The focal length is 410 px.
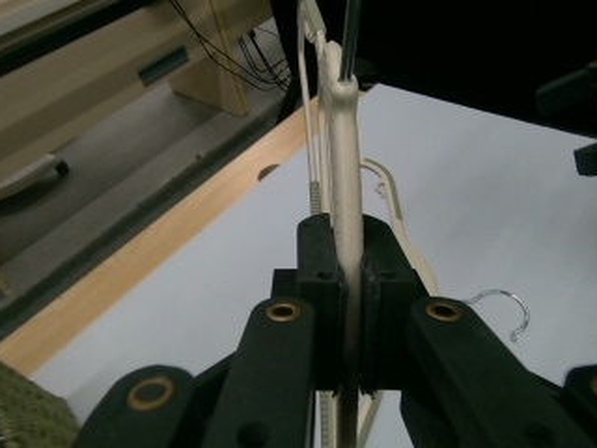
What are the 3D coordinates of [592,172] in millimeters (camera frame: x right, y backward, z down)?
(204, -278, -36)

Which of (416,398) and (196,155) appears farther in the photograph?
(196,155)

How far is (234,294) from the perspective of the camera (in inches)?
17.53

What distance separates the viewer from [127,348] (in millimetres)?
424

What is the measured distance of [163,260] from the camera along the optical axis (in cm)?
52.6

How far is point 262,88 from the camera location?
1900 mm

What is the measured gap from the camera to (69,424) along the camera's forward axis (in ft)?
1.175

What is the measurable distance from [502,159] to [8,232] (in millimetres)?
1760

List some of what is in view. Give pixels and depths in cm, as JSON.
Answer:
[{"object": "bar", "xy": [344, 159], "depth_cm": 8.6}]

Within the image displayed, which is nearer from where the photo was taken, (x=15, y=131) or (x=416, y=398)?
(x=416, y=398)

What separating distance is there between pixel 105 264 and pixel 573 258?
1.806 ft

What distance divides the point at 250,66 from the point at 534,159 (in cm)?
154.2

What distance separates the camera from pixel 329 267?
0.277 ft

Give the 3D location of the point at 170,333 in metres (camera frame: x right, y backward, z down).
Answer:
(-0.135, -0.426, 0.115)

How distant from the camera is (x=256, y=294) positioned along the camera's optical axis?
0.440 meters

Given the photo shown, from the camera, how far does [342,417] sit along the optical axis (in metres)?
0.089

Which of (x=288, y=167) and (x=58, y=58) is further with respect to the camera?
(x=58, y=58)

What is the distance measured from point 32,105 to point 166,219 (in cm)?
97.3
